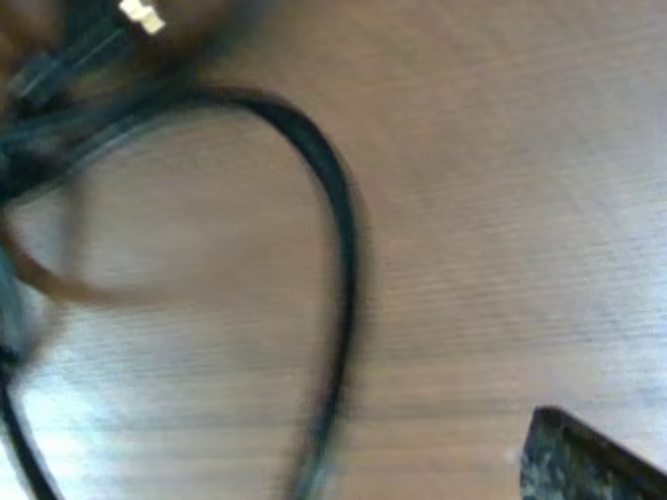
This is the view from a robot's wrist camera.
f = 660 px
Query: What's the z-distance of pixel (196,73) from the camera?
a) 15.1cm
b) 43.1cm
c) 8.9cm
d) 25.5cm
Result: a
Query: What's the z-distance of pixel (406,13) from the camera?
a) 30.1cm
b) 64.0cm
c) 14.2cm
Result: c
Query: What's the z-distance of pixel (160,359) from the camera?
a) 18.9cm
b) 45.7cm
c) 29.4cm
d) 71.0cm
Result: a
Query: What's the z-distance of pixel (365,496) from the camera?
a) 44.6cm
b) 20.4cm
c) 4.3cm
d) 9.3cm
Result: b
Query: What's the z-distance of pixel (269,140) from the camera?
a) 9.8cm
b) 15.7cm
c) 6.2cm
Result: b
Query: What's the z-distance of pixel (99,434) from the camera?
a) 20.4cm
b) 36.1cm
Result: a
